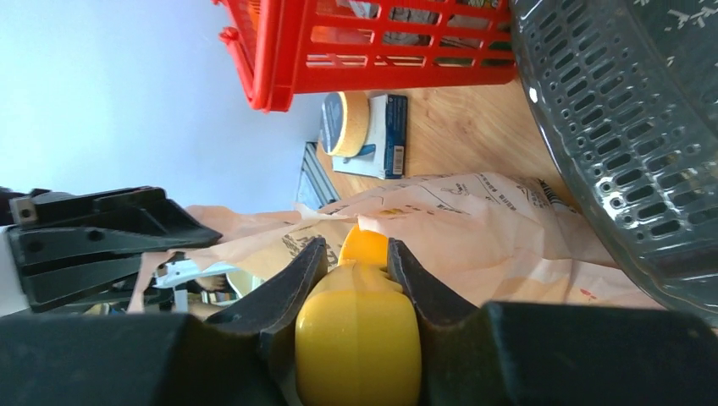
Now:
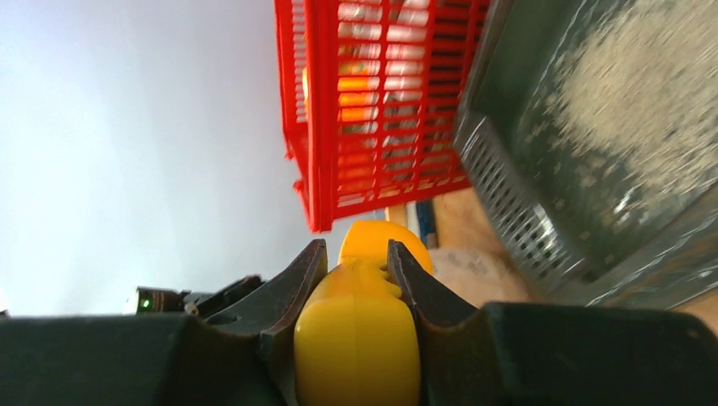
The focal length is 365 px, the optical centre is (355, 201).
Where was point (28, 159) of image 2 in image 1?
out of view
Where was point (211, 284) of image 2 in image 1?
[92, 178]
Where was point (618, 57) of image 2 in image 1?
out of view
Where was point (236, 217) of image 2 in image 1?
[130, 92]
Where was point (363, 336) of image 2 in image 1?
moved
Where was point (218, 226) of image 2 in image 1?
[103, 100]
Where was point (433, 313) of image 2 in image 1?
on the gripper
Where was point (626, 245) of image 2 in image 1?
out of view
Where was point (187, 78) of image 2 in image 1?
out of view
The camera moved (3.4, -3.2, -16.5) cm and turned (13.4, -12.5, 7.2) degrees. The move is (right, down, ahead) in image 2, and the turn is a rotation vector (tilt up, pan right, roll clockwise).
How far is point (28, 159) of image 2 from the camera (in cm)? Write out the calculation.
Match in image 1: out of view, so can't triangulate
Depth by eye ≈ 78.1 cm
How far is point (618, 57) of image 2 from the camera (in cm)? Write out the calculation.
Match in image 1: out of view, so can't triangulate
Depth by eye ≈ 28.9 cm
